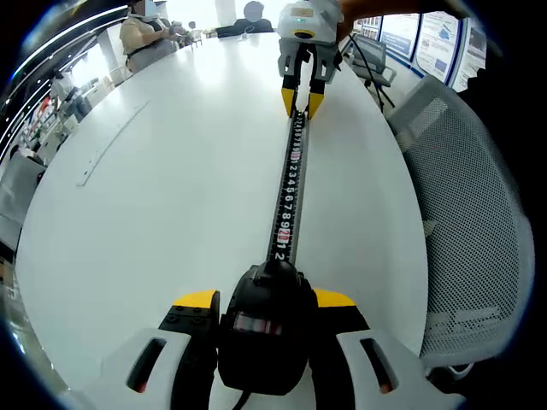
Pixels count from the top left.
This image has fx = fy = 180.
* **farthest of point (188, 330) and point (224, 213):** Point (224, 213).
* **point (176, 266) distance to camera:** 16.2cm.
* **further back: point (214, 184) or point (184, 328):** Point (214, 184).
